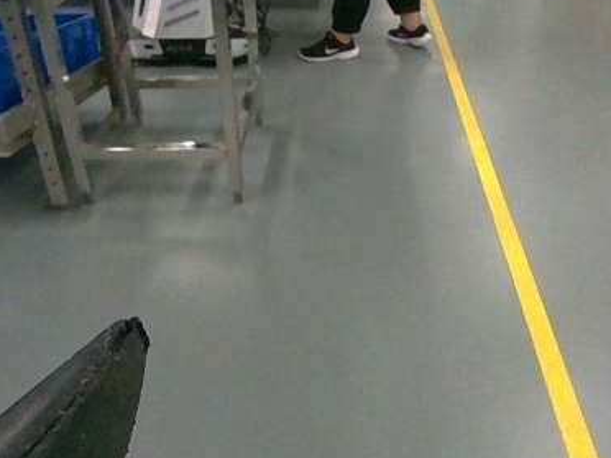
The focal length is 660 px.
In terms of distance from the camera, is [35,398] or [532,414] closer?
[35,398]

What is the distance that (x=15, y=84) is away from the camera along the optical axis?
189.3 cm

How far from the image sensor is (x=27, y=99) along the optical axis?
1820 millimetres

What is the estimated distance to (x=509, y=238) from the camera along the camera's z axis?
1.832 metres

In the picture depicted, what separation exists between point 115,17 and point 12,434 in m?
2.469

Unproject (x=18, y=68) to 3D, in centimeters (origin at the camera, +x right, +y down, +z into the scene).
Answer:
(-75.5, -42.7, 177.6)

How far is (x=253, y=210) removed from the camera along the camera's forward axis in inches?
78.99

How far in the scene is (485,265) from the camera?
173.1 cm

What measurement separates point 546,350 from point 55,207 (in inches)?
57.98

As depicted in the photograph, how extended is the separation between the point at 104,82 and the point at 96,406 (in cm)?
249.1

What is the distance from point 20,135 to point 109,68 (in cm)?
63.8

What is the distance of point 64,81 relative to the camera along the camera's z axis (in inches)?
73.42

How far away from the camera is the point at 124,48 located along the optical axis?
2.401 metres

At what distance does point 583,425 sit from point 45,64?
1.693 metres

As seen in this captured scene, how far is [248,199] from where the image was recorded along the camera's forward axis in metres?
2.066

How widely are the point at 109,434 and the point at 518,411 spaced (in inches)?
53.49

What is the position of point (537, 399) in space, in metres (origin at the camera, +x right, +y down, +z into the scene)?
(0.477, 0.351, 1.346)

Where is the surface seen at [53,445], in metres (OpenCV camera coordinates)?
(-0.028, 0.024, 0.077)

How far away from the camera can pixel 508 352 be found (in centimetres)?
146.0
